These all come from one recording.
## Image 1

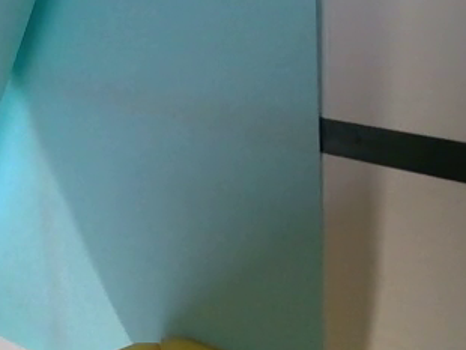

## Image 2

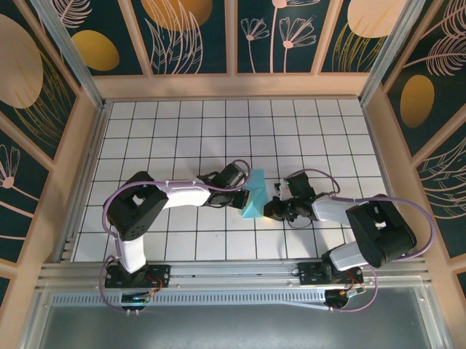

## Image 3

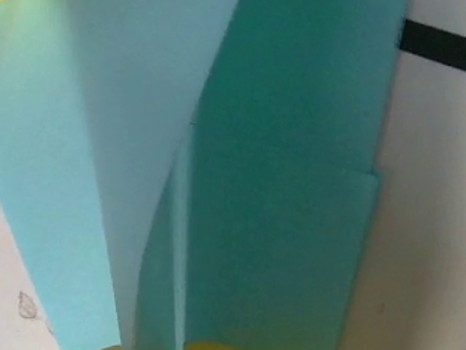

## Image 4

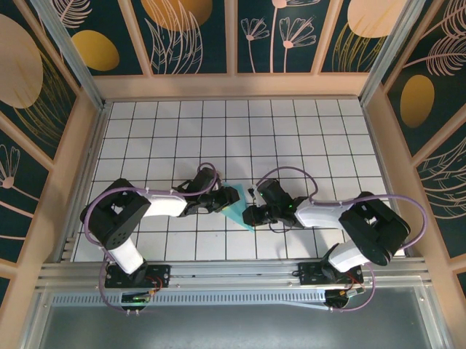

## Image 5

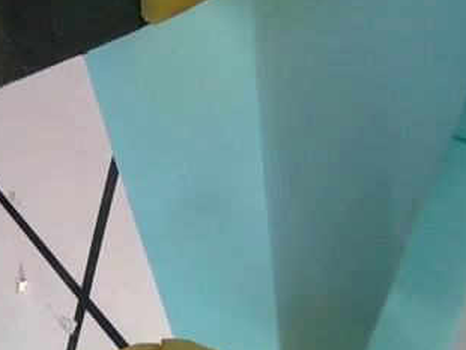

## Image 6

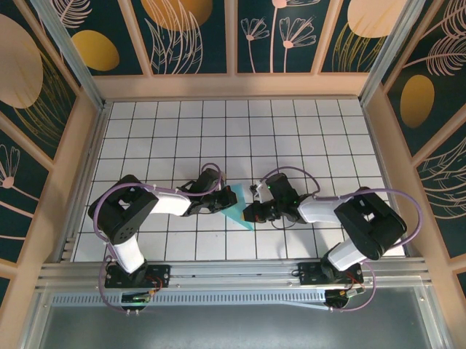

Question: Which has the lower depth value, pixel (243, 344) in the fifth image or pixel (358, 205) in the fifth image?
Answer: Pixel (358, 205) in the fifth image.

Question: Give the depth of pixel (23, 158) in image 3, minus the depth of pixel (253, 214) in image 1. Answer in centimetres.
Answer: 3.8 centimeters.

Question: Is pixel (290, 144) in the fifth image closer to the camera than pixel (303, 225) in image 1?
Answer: No.

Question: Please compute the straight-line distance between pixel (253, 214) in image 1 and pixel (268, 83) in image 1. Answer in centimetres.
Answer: Approx. 1.7 centimeters.

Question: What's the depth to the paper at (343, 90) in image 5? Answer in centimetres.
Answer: Approx. 9.6 centimeters.

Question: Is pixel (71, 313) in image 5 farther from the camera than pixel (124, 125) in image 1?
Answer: Yes.

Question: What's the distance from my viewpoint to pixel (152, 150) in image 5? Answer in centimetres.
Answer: Approx. 12.9 centimeters.

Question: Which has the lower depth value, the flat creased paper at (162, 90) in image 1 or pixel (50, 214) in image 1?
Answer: The flat creased paper at (162, 90) in image 1.

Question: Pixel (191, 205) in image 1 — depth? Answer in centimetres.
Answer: Approx. 8.2 centimeters.

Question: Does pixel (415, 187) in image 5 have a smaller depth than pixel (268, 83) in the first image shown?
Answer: No.

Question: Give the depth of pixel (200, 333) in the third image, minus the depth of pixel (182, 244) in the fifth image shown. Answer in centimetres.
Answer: -2.9 centimeters.

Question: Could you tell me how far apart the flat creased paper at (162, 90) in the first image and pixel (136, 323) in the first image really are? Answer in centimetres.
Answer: Approx. 4.1 centimeters.

